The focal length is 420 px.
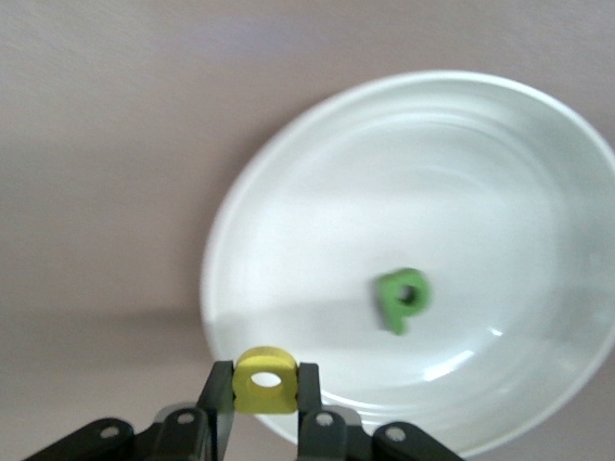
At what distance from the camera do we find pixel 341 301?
0.702 ft

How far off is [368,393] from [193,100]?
17.6 cm

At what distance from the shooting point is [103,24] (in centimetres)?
17.0

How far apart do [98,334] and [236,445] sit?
0.103 m

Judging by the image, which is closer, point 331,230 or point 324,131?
point 324,131

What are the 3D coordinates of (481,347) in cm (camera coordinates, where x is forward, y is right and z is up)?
(22.8, 9.4, -6.4)

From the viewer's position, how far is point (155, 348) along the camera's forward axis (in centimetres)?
21.9

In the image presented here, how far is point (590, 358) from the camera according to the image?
211 millimetres

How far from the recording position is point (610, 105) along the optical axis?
7.74 inches

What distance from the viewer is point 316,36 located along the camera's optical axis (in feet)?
0.584

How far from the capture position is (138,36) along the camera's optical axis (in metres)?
0.172

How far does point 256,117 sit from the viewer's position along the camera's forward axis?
18.6 centimetres

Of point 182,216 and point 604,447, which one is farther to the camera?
point 604,447

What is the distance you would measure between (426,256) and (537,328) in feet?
0.240

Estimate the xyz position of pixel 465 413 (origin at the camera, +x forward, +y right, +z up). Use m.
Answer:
(0.232, 0.088, -0.102)

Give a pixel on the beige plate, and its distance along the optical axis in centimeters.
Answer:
(217,256), 18.2 centimeters

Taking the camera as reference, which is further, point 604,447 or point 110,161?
point 604,447
